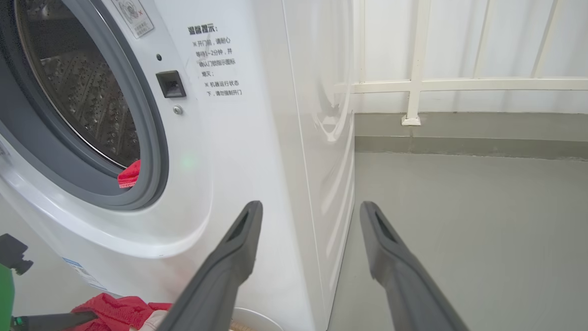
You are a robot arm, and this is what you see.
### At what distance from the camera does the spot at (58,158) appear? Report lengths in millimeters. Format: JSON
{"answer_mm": 371}

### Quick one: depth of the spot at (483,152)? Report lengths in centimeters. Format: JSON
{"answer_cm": 85.9}

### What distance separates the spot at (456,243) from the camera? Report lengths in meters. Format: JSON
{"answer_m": 0.549}

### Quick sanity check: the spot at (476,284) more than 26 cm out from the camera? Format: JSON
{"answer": true}

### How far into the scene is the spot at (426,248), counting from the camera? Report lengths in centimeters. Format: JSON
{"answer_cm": 55.2}

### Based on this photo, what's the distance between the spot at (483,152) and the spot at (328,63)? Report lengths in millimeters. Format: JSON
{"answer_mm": 858}

